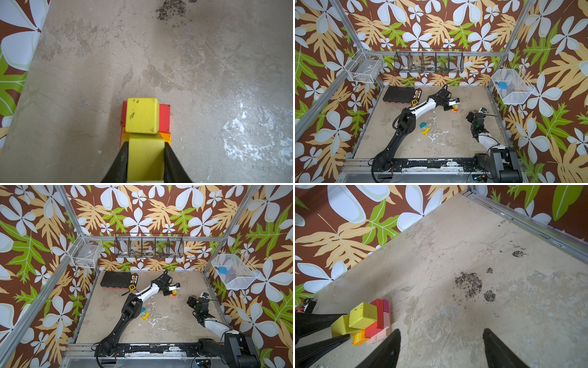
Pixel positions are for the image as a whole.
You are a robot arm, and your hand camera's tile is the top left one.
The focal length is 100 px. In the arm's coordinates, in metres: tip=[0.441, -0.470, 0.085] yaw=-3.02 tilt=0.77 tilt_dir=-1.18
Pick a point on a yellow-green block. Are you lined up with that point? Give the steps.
Yellow-green block: at (145, 159)
Where the gripper would land if it went straight down: (145, 149)
Offset right in the picture ≈ 0.004 m
Offset up in the picture ≈ -0.003 m
Picture right, in the arm's axes = (cos(yaw), sin(yaw)) = (cos(-3.02), sin(-3.02)) = (-0.993, -0.121)
Picture up, in the arm's axes = (-sin(yaw), cos(yaw)) = (0.121, -0.993)
Move = offset right * picture right + offset up * picture up = 0.004 * (-0.993, -0.121) + (-0.003) * (0.121, -0.993) = (-0.004, 0.002) m
Target = tip + move = (0.441, -0.470) + (-0.004, 0.002) = (0.437, -0.468) m
Distance to move = sqrt((-0.004)^2 + 0.002^2) = 0.004 m
Lined up (within 0.02 m)? 0.004 < 0.02, so yes
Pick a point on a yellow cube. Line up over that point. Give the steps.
Yellow cube: at (141, 115)
Where the gripper would land if it went straight down: (145, 149)
Offset right in the picture ≈ -0.001 m
Offset up in the picture ≈ 0.028 m
Picture right, in the arm's axes = (cos(yaw), sin(yaw)) = (cos(-3.02), sin(-3.02)) = (-0.993, -0.121)
Picture up, in the arm's axes = (-sin(yaw), cos(yaw)) = (0.121, -0.993)
Move = offset right * picture right + offset up * picture up = -0.001 * (-0.993, -0.121) + 0.028 * (0.121, -0.993) = (0.004, -0.028) m
Target = tip + move = (0.441, -0.470) + (0.004, -0.028) = (0.445, -0.498) m
Distance to move = sqrt(0.004^2 + (-0.028)^2) = 0.028 m
Lined up already (within 0.02 m)? 0.028 >= 0.02, so no
